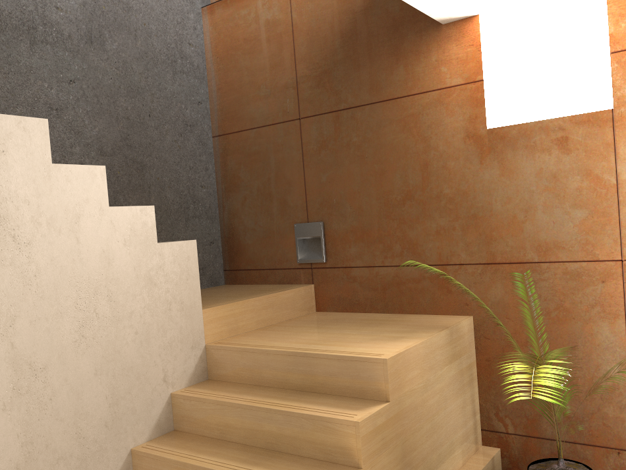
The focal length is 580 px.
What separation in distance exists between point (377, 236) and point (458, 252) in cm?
51

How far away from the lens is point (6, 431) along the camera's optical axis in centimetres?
215

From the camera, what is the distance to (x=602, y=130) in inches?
110

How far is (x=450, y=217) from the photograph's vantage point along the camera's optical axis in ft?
10.6

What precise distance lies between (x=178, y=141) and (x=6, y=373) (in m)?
2.16

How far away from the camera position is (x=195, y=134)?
4.11 metres

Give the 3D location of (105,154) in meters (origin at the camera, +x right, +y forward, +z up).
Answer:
(-1.24, 3.50, 0.48)

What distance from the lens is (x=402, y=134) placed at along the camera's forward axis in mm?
3379

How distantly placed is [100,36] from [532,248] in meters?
2.76

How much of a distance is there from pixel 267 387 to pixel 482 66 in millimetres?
1980

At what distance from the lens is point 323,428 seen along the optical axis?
2283 millimetres

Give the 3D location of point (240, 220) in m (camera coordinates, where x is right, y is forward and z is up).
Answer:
(-0.52, 4.14, 0.10)

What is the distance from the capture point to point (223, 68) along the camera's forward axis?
13.6 feet

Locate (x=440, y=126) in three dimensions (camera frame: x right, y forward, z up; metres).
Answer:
(0.71, 3.24, 0.60)

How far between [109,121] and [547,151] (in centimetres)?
249

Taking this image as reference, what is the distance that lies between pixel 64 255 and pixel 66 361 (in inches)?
17.0

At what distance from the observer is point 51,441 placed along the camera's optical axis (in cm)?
229

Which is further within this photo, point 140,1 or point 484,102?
point 140,1

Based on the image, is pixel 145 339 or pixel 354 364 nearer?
pixel 354 364

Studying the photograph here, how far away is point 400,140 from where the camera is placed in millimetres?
3386

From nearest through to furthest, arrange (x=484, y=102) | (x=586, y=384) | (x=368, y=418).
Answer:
(x=368, y=418) < (x=586, y=384) < (x=484, y=102)

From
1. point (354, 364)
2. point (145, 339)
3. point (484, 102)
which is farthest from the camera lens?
point (484, 102)

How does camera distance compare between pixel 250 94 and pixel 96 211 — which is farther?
pixel 250 94
